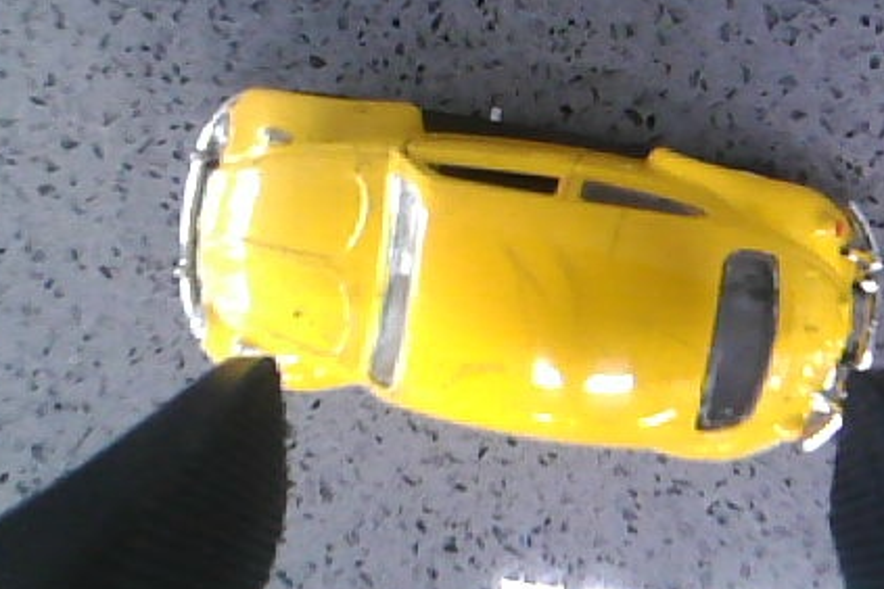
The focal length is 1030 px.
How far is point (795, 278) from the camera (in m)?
0.155
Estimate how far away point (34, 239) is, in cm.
18.7
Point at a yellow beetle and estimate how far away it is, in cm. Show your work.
Location: (665, 301)
Edges: (499, 431), (550, 143)
Apparent span = sqrt((550 - 499)^2 + (431 - 143)^2) = 292 px
Physical span: about 4.4 cm
Depth = focal length * physical span / apparent span = 1030 * 4.4 / 292 = 15.5 cm
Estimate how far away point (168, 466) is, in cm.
8.7
